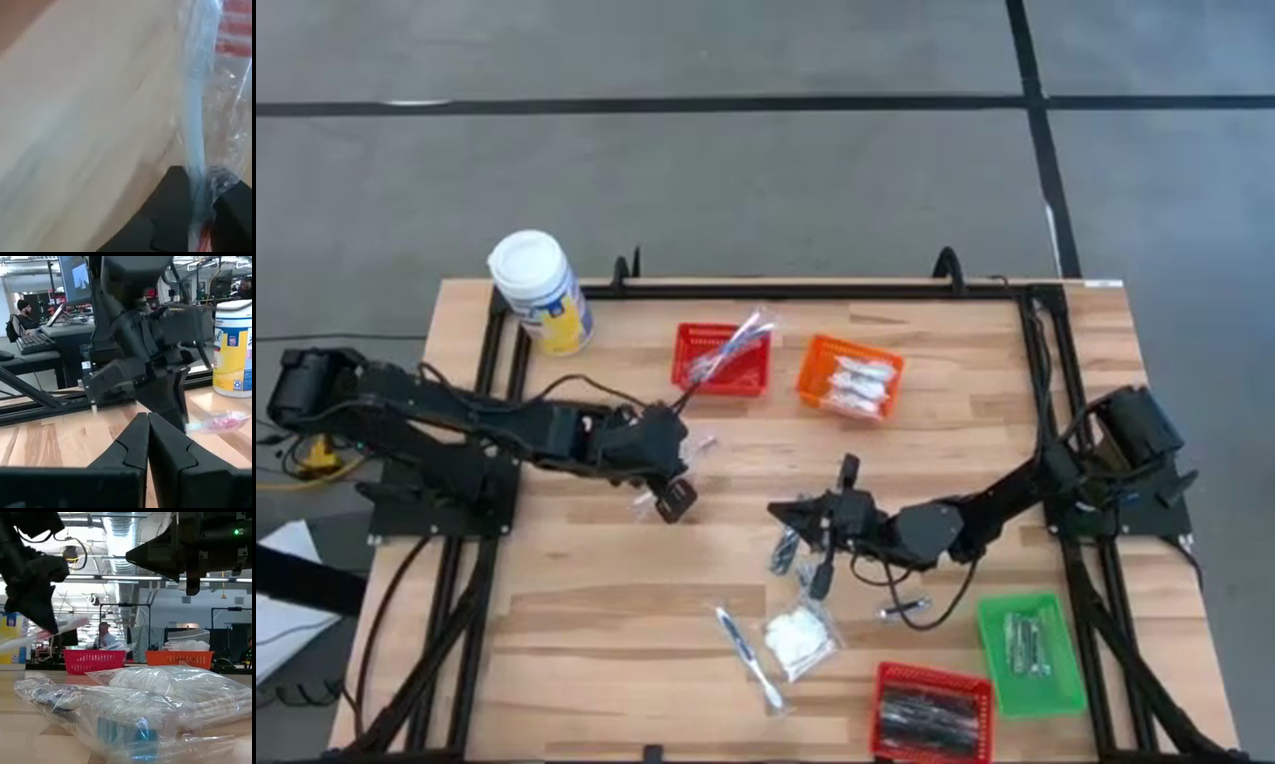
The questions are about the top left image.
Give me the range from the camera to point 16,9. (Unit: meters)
Somewhere near 0.204 m.
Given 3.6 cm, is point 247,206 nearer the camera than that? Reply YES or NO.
NO
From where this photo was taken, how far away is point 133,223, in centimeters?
About 6.9 cm from the camera.
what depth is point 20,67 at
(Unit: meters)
Roughly 0.198 m.
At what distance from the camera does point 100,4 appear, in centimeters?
It's roughly 20.5 cm from the lens.
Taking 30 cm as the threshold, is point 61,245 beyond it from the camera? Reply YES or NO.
NO
